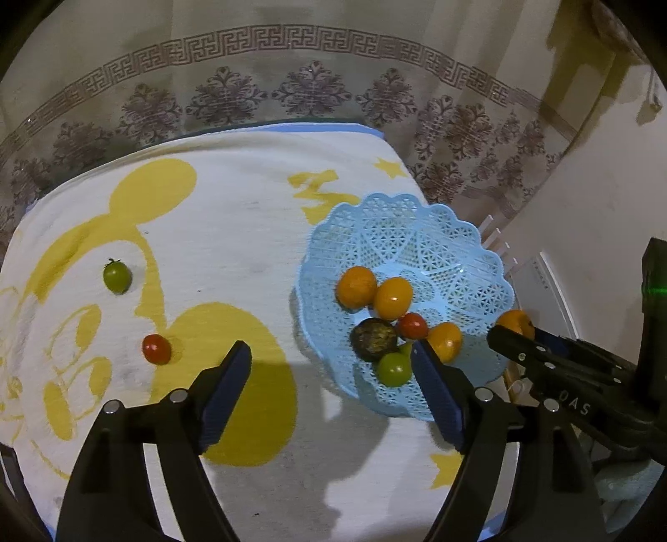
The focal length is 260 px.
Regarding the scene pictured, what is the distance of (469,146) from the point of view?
44.6 centimetres

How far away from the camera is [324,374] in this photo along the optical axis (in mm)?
214

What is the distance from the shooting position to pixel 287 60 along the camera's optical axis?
0.315m

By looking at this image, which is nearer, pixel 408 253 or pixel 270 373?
pixel 270 373

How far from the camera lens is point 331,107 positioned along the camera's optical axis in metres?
0.422

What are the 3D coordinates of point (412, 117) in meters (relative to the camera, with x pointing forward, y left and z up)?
(0.437, -0.168, 0.324)

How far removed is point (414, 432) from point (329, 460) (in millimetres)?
80

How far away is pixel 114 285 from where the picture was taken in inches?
7.97

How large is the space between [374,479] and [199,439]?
0.619 feet

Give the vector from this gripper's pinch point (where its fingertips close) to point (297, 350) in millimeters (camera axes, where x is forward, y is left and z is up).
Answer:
(91, 30, -32)

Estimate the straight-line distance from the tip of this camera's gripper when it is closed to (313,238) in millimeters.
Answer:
107

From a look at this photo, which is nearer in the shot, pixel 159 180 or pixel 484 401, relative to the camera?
pixel 484 401

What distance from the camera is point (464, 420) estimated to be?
0.065 meters

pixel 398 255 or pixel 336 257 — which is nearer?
pixel 336 257

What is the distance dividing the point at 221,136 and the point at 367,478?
1.537ft

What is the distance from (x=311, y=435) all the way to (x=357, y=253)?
0.592 feet

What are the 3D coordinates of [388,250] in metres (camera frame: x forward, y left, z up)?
(0.275, -0.062, 0.027)

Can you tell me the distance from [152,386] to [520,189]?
1.041 metres

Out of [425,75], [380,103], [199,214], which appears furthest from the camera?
[380,103]

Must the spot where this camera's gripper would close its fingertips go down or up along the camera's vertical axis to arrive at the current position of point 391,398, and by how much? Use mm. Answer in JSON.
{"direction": "down", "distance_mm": 62}

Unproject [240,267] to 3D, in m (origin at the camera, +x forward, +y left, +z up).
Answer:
(0.252, 0.093, 0.008)

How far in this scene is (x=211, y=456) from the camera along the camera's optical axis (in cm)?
16.6

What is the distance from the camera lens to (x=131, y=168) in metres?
0.302

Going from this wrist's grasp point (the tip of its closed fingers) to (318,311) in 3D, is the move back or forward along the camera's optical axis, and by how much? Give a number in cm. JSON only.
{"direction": "forward", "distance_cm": 7.7}

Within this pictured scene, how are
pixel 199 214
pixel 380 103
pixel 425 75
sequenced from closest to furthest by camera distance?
pixel 199 214
pixel 425 75
pixel 380 103

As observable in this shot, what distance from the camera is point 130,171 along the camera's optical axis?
11.76 inches

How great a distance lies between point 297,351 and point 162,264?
0.177 m
